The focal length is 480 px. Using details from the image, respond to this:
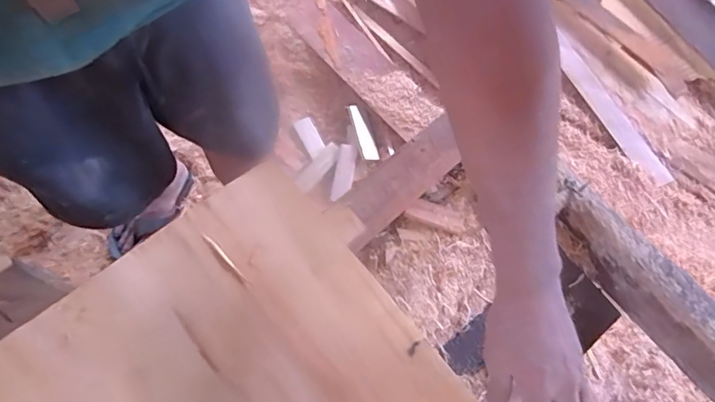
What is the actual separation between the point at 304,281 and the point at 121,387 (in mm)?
187

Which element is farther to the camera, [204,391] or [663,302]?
[663,302]

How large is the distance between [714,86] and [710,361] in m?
0.851

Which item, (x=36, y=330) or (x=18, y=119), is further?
(x=18, y=119)

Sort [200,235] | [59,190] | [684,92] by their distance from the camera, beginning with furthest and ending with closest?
1. [684,92]
2. [59,190]
3. [200,235]

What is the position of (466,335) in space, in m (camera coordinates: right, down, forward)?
(0.135, 0.166, 0.578)

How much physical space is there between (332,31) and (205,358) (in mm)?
1036

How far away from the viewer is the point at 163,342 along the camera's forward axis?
1.514ft

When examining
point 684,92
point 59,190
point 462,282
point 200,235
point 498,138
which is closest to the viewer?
point 498,138

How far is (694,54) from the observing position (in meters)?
1.123

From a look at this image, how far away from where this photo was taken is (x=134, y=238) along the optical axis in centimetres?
108.1

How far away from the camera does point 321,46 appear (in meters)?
1.303

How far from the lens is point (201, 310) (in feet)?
1.554

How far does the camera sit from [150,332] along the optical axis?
18.27 inches

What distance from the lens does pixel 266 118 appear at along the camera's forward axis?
2.390 ft

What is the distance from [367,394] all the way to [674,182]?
939 mm

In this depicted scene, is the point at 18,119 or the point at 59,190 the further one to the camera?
the point at 59,190

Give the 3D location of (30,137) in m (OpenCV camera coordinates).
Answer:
(-0.364, -0.071, 0.568)

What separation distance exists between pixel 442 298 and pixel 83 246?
0.866 meters

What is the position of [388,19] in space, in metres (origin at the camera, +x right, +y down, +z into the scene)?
(0.086, -0.490, 1.309)

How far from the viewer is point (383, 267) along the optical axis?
1.890 ft

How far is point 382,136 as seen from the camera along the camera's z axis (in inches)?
47.59

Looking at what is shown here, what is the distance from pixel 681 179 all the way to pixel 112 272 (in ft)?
3.677
